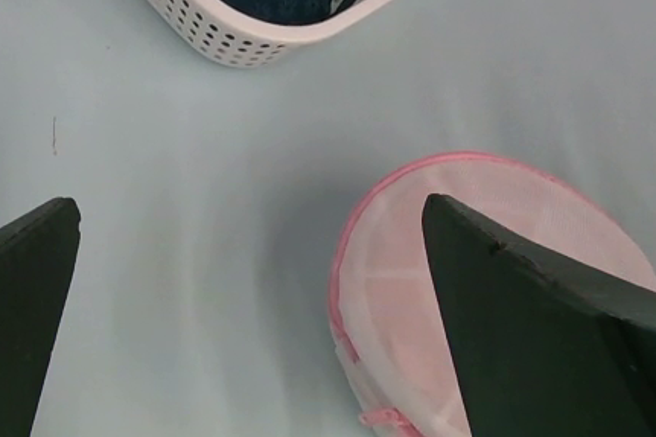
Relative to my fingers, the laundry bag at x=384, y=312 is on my right.
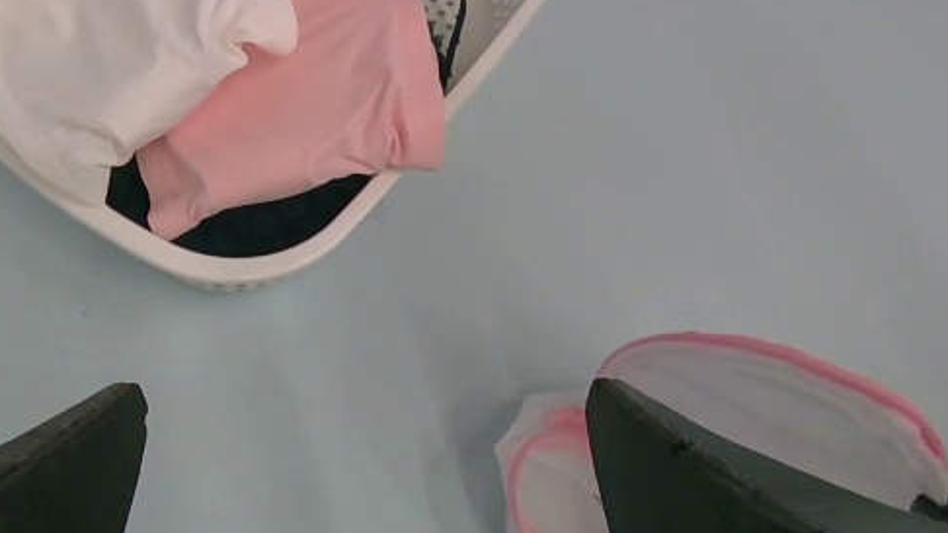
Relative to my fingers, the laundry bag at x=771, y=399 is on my right.
